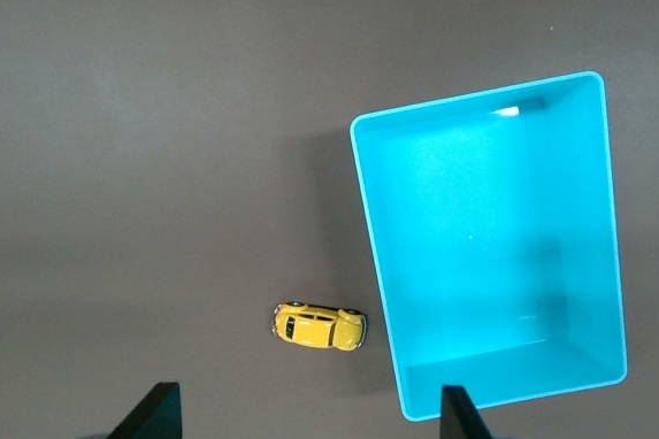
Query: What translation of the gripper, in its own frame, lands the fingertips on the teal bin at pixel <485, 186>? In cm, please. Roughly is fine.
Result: Right: 18 centimetres; up: 7 centimetres; forward: 36 centimetres
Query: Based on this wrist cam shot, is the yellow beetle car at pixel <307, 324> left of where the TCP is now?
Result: Yep
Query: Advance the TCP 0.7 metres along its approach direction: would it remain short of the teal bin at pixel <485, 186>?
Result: Nope
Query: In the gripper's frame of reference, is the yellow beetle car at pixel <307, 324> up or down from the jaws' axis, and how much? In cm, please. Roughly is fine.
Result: Down: 9 centimetres
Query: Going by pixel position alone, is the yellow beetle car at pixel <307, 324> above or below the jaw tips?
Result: Above
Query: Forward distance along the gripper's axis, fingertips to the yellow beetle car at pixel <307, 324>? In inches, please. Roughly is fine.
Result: 14 inches
